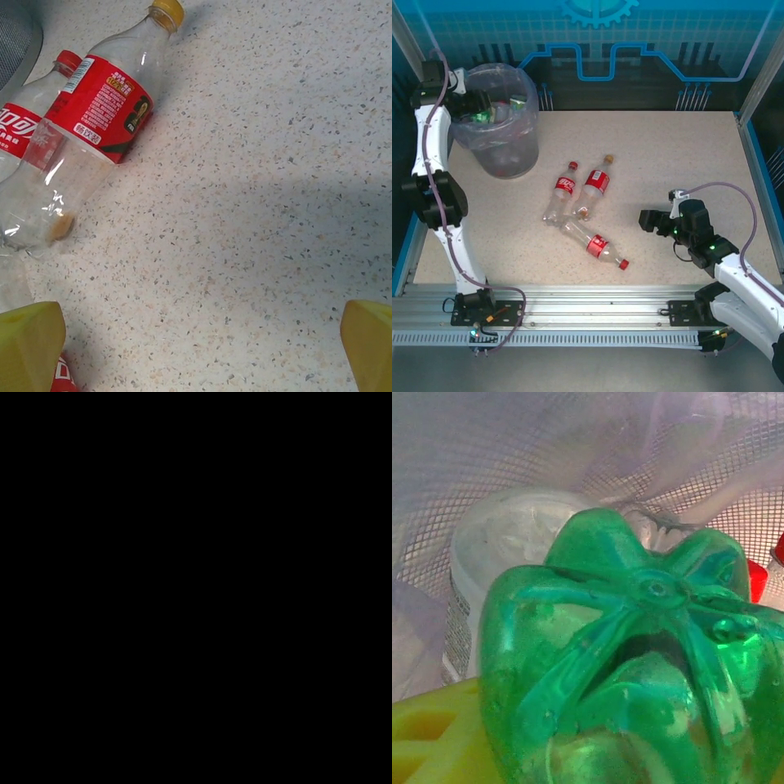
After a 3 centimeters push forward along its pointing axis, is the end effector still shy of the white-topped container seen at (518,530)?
yes
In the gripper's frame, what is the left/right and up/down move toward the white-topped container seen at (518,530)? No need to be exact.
left 4 centimeters, up 2 centimeters
